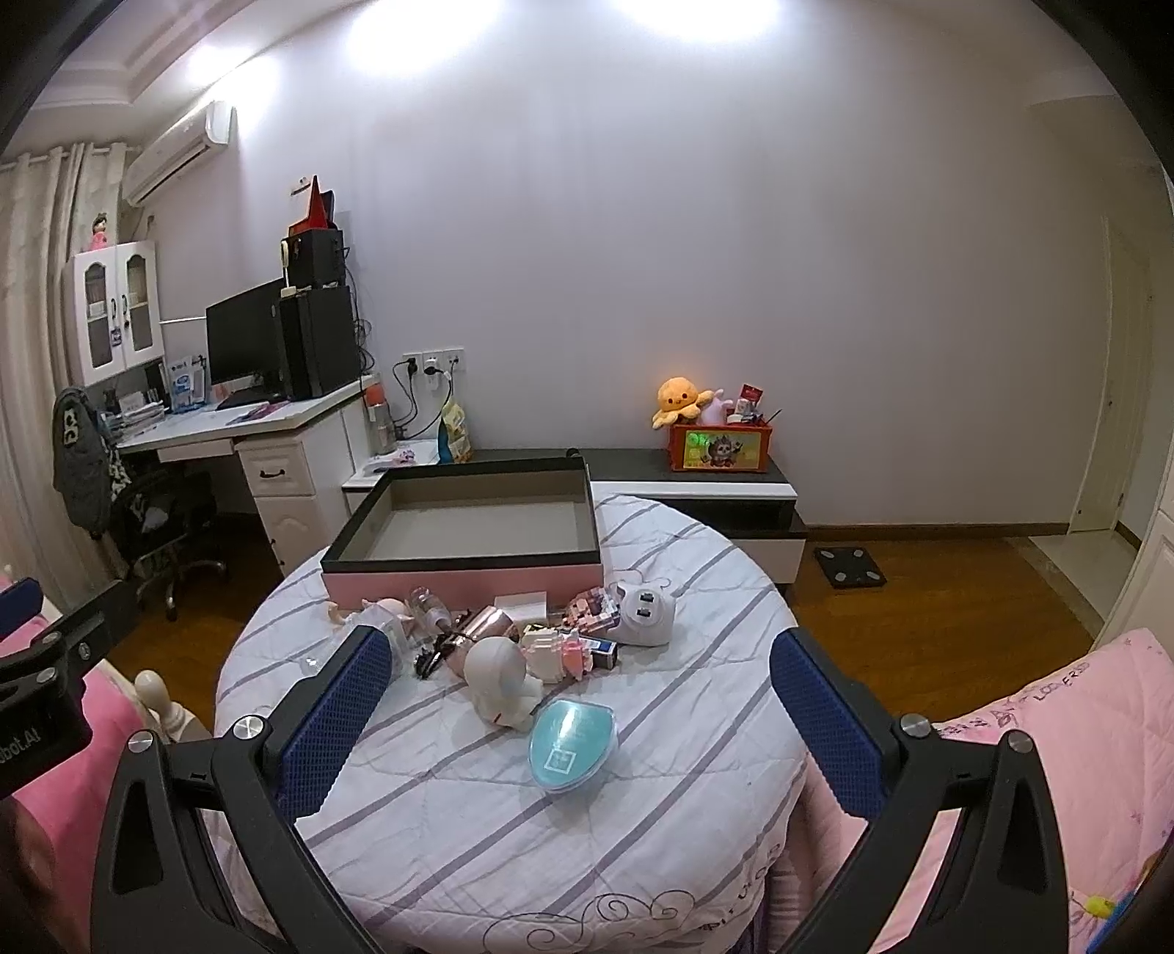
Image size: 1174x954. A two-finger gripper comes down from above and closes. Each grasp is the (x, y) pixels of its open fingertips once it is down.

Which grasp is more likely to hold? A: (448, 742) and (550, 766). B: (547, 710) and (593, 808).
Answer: B

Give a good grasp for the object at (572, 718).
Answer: [[517, 751], [628, 767]]

